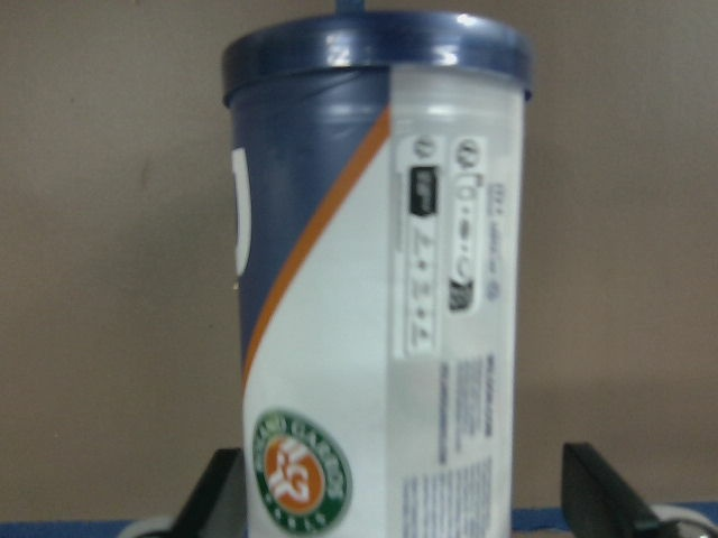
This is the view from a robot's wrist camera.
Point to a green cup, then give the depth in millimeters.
not visible

camera to the spot at pixel <149, 179> distance pls
about 179 millimeters

Not the pixel distance, the real one: how far is the tennis ball bucket at <381, 280> from the spot at pixel <339, 253>?
about 10 millimeters

Measured from the camera, is the spot at pixel <663, 328> farther than the spot at pixel <367, 473>?
yes

